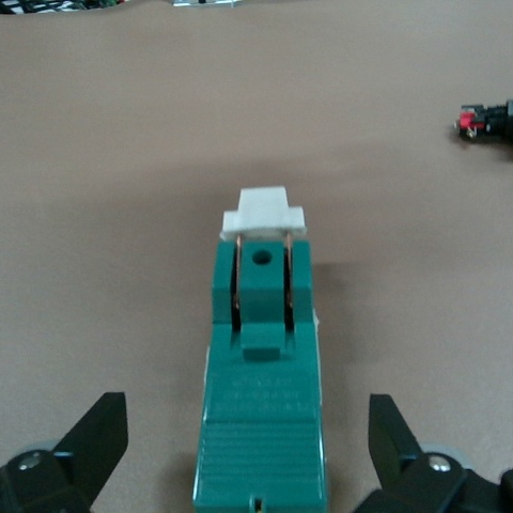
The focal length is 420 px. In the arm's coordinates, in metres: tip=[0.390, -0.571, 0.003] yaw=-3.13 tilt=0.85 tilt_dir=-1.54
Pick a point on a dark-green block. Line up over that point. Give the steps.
Dark-green block: at (261, 406)
Spot straight below the gripper: (247, 417)
Error right in the picture ≈ 0.007 m
Error up in the picture ≈ -0.004 m
Picture right, in the arm's axes = (cos(yaw), sin(yaw)) = (cos(-3.13), sin(-3.13)) = (-1.000, -0.012)
Picture up, in the arm's axes = (-sin(yaw), cos(yaw)) = (0.012, -1.000)
Move = error right × picture right + error up × picture up = 0.007 × (-1.000, -0.012) + (-0.004) × (0.012, -1.000) = (-0.007, 0.004) m
New position = tip + move = (0.390, -0.571) + (-0.007, 0.004) = (0.383, -0.567) m
Distance to move = √((-0.007)² + 0.004²) = 0.008 m
Already lined up (within 0.02 m)? 0.008 < 0.02, so yes
